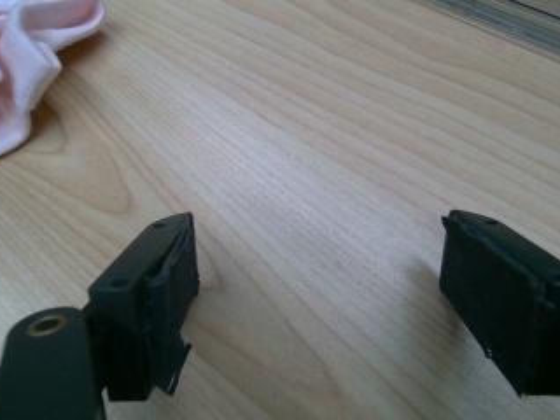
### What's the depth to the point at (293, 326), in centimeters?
The camera is 10.1 cm from the point at (293, 326).

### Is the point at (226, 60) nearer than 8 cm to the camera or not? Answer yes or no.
No.

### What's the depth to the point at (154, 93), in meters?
The point at (154, 93) sits about 0.144 m away.

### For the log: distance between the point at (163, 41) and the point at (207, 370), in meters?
Approximately 0.132 m.

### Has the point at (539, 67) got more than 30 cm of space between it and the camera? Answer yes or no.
No.

